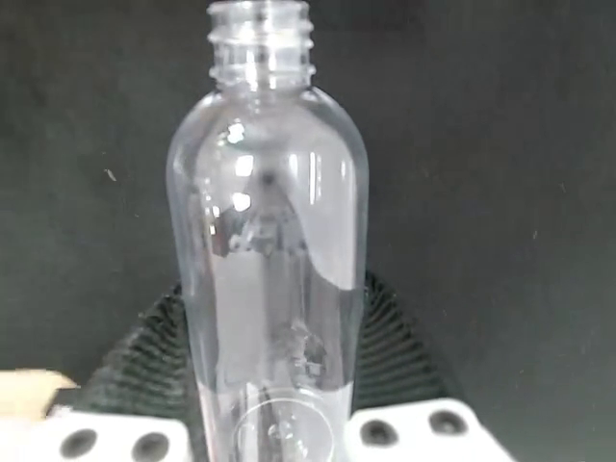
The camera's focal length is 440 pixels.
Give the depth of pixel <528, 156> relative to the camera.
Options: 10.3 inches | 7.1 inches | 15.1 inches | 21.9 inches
7.1 inches
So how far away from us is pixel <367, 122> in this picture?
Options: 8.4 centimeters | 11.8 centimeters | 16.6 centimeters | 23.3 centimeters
16.6 centimeters
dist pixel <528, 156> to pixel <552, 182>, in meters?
0.017 meters
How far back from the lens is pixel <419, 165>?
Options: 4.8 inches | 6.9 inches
6.9 inches
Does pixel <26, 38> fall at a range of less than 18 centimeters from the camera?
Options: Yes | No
Yes
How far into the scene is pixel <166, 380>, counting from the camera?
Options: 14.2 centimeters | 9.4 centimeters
9.4 centimeters
